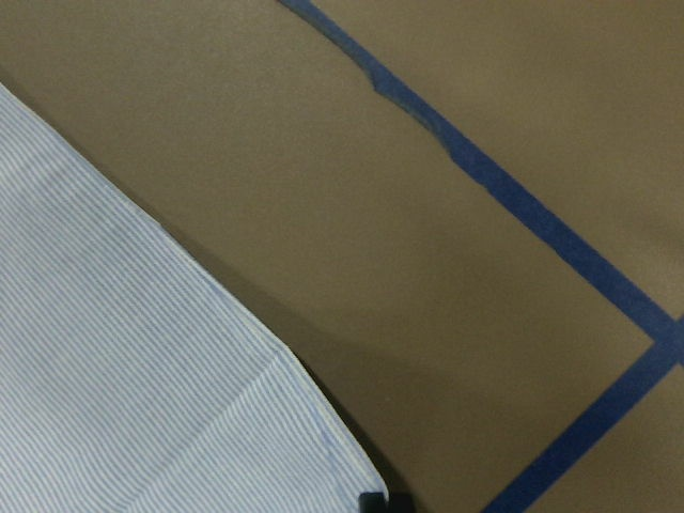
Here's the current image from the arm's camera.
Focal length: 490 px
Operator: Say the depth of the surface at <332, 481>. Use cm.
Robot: 18.1 centimeters.
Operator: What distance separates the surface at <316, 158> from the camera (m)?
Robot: 0.200 meters.
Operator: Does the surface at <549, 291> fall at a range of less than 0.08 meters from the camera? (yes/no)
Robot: No.
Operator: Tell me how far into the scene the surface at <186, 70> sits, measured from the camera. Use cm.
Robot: 21.3 centimeters.
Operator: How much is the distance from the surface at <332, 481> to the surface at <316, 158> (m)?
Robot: 0.124 meters.
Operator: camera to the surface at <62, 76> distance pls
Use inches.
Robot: 8.8 inches.
